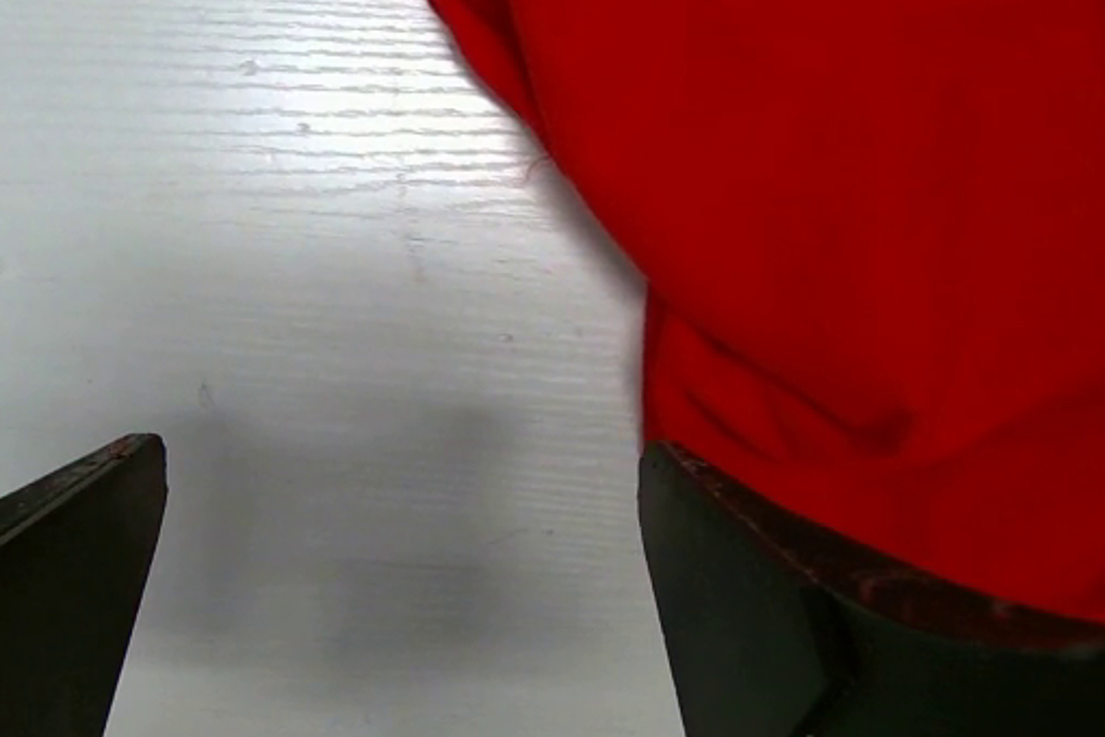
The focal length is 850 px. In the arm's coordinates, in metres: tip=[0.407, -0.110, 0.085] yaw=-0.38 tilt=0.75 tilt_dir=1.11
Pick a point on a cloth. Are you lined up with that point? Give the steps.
Cloth: at (826, 66)
Where the gripper would land if lowered straight down: (388, 387)
Gap right in the picture ≈ 0.100 m
Gap up in the picture ≈ 0.078 m
Picture right, in the arm's axes = (cos(yaw), sin(yaw)) = (cos(-0.38), sin(-0.38)) = (0.929, -0.371)
Picture up, in the arm's axes = (-sin(yaw), cos(yaw)) = (0.371, 0.929)
Move = gap right × picture right + gap up × picture up = 0.100 × (0.929, -0.371) + 0.078 × (0.371, 0.929) = (0.122, 0.035) m
New position = tip + move = (0.407, -0.110) + (0.122, 0.035) = (0.529, -0.075) m
Distance to move = √(0.122² + 0.035²) = 0.127 m
Lined up (within 0.02 m)? 0.127 ≥ 0.02, so no
